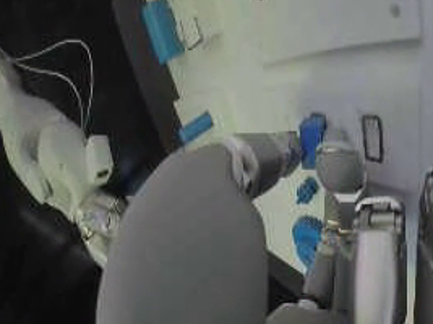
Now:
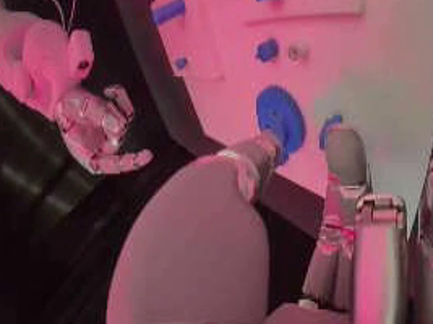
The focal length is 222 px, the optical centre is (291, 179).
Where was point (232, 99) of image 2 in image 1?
[265, 213]
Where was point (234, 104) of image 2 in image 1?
[267, 217]
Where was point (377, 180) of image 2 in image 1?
hidden
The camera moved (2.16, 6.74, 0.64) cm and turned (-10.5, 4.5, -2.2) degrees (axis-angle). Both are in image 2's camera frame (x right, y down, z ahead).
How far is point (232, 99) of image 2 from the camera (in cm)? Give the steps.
Match in image 1: (265, 213)
Lens distortion: too large to triangulate
Estimated depth ~ 28.9 cm
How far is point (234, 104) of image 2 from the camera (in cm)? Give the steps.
Match in image 1: (267, 217)
Lens distortion: too large to triangulate
Estimated depth ~ 29.4 cm
